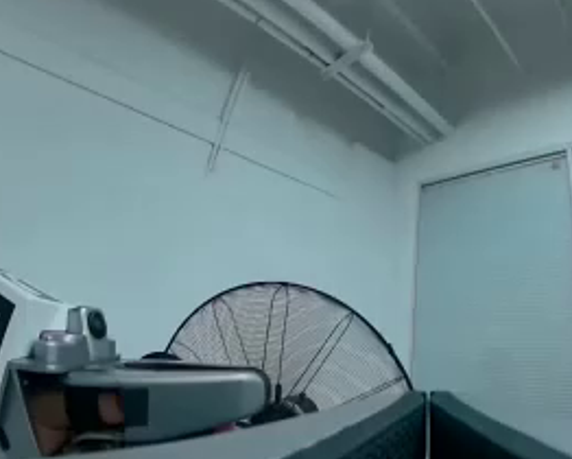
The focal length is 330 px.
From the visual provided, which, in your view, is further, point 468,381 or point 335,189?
point 335,189

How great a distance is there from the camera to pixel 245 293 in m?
0.884

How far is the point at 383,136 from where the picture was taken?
2445 millimetres

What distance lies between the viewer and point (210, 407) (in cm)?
15.4

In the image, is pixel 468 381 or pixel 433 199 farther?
pixel 433 199

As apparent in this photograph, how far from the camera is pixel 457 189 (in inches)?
74.70

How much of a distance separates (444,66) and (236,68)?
1483 millimetres

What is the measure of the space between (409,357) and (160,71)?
2146 millimetres

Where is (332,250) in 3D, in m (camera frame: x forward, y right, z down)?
(2.008, 0.275, 0.126)

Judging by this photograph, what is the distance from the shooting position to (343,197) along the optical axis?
2.130 meters

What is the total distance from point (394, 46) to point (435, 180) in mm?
1158

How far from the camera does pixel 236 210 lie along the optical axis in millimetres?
1775

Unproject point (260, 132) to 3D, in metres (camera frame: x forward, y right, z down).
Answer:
(1.918, -0.157, -0.543)

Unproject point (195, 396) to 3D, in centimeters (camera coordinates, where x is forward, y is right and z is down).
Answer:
(15.2, -4.5, 7.5)

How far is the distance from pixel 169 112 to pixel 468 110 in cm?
183.7

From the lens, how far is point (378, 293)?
6.792 ft

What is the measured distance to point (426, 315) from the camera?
1889 mm

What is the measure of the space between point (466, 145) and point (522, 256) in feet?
2.876

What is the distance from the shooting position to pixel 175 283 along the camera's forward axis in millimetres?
1571

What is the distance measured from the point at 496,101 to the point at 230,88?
1664 millimetres
